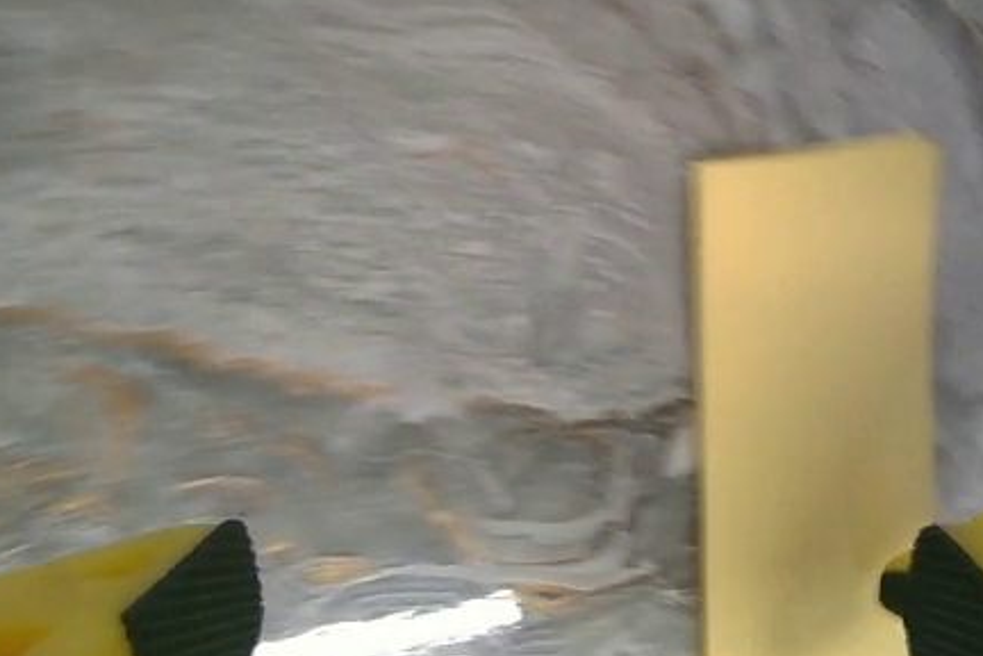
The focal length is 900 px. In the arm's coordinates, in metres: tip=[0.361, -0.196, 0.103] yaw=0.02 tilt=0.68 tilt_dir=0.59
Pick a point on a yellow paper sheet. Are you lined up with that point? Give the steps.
Yellow paper sheet: pixel (818, 238)
Where the gripper would land if lowered straight down: (315, 387)
Error right in the picture ≈ 0.135 m
Error up in the picture ≈ 0.019 m
Picture right, in the arm's axes = (cos(yaw), sin(yaw)) = (cos(0.02), sin(0.02)) = (1.000, 0.020)
Picture up, in the arm's axes = (-sin(yaw), cos(yaw)) = (-0.020, 1.000)
Move = error right × picture right + error up × picture up = 0.135 × (1.000, 0.020) + 0.019 × (-0.020, 1.000) = (0.135, 0.022) m
Target = tip + move = (0.361, -0.196) + (0.135, 0.022) = (0.496, -0.174) m
Length of the move = √(0.135² + 0.022²) = 0.137 m
Lined up (within 0.02 m)? 0.137 ≥ 0.02, so no
